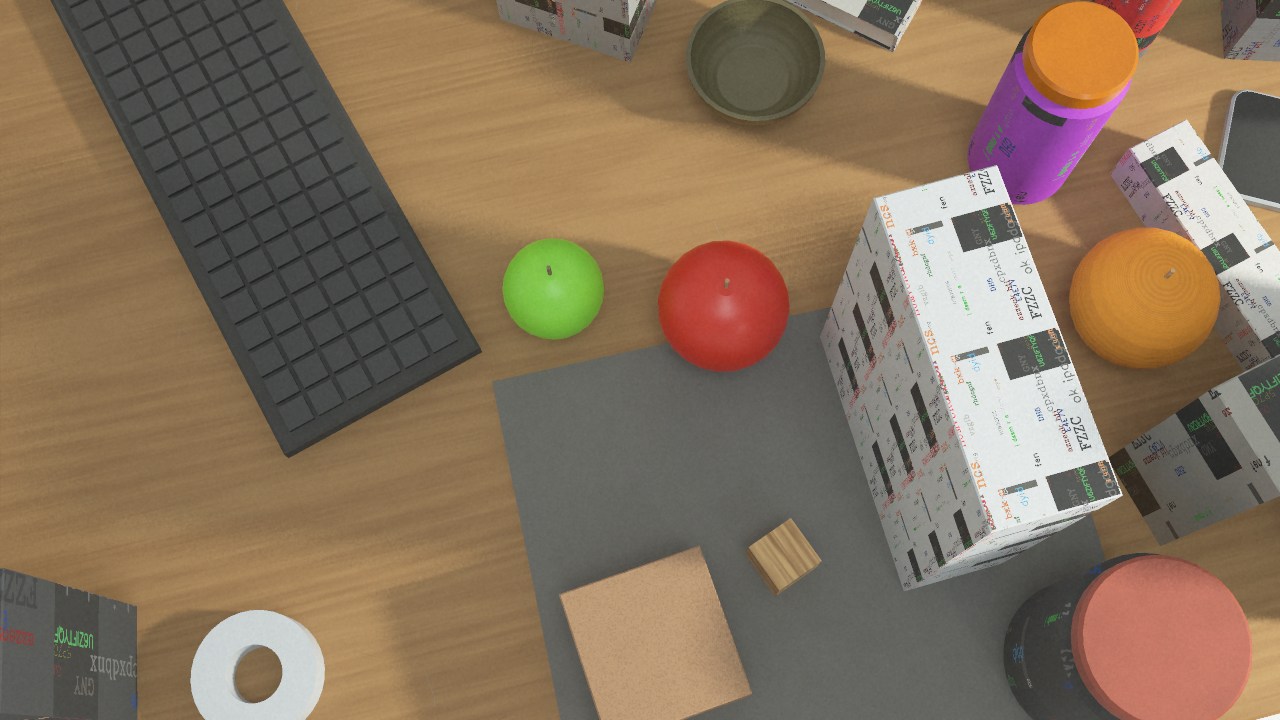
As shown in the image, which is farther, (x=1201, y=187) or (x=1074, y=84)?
(x=1201, y=187)

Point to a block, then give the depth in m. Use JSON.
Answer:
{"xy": [783, 557], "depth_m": 0.768}

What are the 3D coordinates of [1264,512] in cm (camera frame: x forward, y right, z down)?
(80.3, 36.3, 8.9)

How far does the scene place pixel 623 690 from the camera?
0.728 metres

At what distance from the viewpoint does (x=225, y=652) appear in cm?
77.0

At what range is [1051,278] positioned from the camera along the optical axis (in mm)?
844

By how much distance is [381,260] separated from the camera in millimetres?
838

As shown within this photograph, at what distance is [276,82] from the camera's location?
872mm

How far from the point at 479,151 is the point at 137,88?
0.218 meters

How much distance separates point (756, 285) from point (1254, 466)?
0.271 metres

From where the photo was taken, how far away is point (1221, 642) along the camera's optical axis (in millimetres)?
645

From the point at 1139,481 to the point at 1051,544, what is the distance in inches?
2.39

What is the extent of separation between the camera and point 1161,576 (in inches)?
25.74

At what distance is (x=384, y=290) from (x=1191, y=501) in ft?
1.545

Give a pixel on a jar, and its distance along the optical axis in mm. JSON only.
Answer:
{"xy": [1054, 98], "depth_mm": 729}

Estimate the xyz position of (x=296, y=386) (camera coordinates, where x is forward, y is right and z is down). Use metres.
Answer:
(0.814, -0.202, 0.016)

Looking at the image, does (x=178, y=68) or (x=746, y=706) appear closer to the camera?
(x=746, y=706)

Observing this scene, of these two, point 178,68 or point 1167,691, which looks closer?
point 1167,691

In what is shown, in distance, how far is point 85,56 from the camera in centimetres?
87.9
